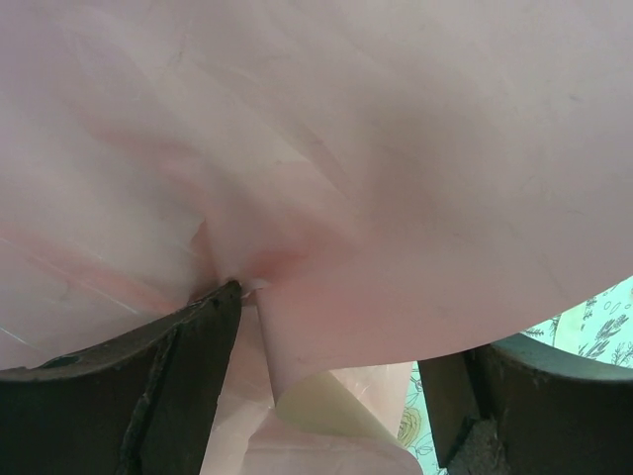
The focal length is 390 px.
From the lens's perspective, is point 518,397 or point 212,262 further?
point 212,262

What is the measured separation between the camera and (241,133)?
0.393 ft

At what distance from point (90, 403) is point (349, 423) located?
0.088 m

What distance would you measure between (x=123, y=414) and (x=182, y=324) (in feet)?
0.104

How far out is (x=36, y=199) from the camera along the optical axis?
4.48 inches

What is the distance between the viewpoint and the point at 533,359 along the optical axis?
73 millimetres

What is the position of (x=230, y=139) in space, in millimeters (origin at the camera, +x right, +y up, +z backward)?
(-28, 31, -119)

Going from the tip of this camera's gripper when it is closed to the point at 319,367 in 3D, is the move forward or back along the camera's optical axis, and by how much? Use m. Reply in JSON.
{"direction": "back", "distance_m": 0.046}

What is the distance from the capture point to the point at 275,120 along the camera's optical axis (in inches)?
4.83

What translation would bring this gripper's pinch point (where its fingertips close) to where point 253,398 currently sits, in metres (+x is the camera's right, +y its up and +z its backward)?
(-0.026, -0.045, -0.007)

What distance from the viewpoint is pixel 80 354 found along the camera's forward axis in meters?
0.079

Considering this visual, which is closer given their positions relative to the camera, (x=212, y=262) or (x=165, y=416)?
(x=165, y=416)

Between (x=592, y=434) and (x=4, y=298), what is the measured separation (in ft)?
0.504

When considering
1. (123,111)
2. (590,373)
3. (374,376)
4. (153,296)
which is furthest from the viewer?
(374,376)

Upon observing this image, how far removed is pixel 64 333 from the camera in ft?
0.427

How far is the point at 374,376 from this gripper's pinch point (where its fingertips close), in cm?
5.6

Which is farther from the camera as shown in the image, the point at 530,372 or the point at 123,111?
the point at 123,111

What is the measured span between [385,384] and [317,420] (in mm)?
66

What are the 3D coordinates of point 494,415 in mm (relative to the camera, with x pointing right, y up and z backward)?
(34, -35, -76)

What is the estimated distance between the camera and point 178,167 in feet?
0.392

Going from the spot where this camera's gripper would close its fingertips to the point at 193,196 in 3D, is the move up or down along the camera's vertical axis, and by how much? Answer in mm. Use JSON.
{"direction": "up", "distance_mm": 33}

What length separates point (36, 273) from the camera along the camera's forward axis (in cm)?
12.2

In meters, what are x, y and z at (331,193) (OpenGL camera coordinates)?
(0.003, 0.015, -0.132)

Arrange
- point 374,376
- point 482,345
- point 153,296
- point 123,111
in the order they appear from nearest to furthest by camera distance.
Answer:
point 482,345
point 123,111
point 153,296
point 374,376

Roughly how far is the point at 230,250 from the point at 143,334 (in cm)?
4.8

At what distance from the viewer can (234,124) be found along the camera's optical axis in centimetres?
11.8

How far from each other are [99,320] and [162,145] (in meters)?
0.065
